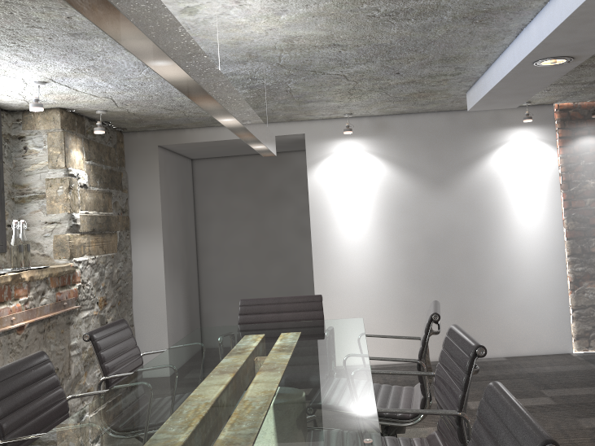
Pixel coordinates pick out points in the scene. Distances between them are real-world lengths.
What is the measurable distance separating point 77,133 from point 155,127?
1.01 m

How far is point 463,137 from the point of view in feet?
20.3

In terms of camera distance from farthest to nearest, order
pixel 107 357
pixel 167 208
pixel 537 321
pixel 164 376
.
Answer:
pixel 167 208, pixel 537 321, pixel 107 357, pixel 164 376

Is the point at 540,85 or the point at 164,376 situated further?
the point at 540,85

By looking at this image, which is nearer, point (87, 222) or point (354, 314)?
point (87, 222)

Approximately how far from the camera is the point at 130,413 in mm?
2198

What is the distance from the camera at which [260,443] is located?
179 centimetres

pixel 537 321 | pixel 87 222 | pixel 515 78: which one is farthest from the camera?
pixel 537 321

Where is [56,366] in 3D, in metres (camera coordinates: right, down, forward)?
(-1.51, 0.90, 4.67)

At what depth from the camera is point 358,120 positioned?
6245 millimetres

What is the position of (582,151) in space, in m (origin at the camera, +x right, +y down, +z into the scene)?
(2.21, -0.55, 5.47)

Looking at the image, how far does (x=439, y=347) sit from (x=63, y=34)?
13.7 feet

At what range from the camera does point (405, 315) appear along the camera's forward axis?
622 centimetres

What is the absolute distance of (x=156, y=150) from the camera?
251 inches

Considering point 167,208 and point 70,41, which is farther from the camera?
point 167,208

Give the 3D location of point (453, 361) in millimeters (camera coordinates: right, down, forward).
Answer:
(519, 461, 2397)

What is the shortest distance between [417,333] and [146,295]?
2.37 m

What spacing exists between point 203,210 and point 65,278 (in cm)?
293

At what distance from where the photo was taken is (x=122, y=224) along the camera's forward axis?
242 inches

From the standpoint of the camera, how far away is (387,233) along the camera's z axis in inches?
245

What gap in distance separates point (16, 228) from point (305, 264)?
3721 millimetres

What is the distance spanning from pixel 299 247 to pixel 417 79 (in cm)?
328

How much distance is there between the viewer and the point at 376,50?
3850 mm
